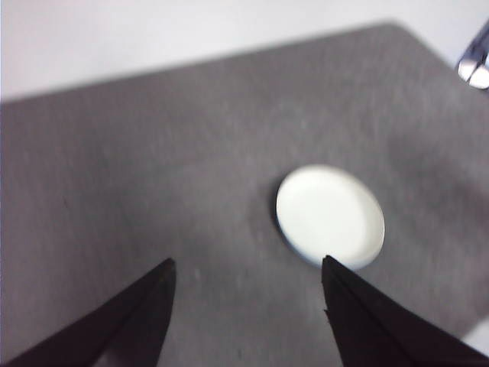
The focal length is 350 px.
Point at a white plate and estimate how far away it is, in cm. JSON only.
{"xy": [330, 214], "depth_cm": 65.8}
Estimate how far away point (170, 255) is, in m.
0.570
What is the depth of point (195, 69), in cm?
84.0
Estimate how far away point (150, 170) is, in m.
0.656
